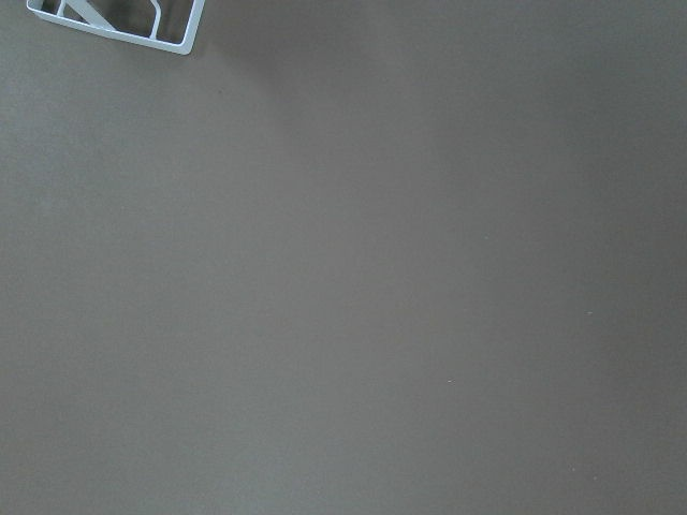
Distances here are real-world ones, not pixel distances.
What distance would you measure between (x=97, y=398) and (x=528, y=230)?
35.1 cm

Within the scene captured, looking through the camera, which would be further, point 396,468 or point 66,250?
point 66,250

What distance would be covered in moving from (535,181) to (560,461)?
8.05 inches

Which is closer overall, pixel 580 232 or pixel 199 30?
pixel 580 232

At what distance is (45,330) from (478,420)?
338 millimetres

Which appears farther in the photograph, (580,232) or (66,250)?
(66,250)

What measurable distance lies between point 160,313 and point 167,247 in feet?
0.169

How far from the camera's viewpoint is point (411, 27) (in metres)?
0.380

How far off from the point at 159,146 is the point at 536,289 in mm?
306

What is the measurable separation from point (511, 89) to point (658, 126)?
11.0cm

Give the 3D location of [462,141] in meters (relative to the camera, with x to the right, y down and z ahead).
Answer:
(0.088, -0.089, 0.374)

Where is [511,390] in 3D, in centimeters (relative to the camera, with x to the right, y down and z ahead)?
(12.2, 9.5, 36.4)

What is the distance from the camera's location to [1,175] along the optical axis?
0.397 m

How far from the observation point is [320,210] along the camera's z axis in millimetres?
379

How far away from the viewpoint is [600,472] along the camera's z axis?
0.358 metres

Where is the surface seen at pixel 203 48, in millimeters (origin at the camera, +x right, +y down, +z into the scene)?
(-110, -166, 390)

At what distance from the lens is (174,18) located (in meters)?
0.390

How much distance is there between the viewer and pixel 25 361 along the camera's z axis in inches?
15.34

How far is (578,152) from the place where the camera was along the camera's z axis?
1.206ft

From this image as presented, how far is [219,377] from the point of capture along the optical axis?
37.9 cm

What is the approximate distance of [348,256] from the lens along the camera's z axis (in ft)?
1.233
